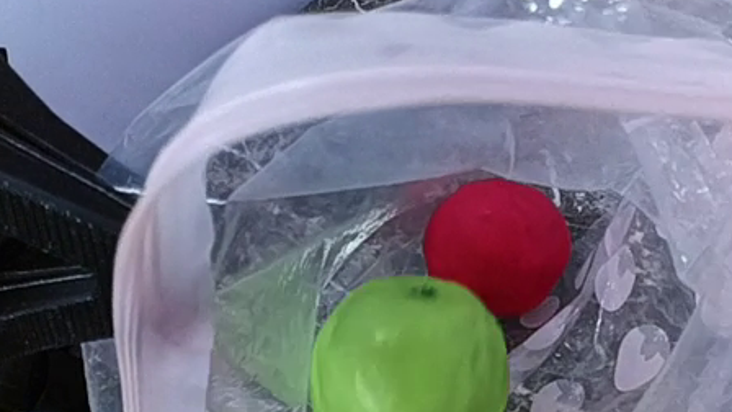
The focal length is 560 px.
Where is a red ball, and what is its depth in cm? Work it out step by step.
Location: (499, 244)
Endpoints: (438, 204), (559, 278)
Size in pixels = sqrt((559 - 438)^2 + (278 - 204)^2) = 142 px
Real size: about 7.8 cm
Distance = focal length * real size / size in pixels = 560 * 7.8 / 142 = 30.8 cm
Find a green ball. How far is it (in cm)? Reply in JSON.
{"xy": [407, 378], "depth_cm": 20.3}
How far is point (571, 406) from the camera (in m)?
0.291
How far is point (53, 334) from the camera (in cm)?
8.0
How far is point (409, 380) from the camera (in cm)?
20.3
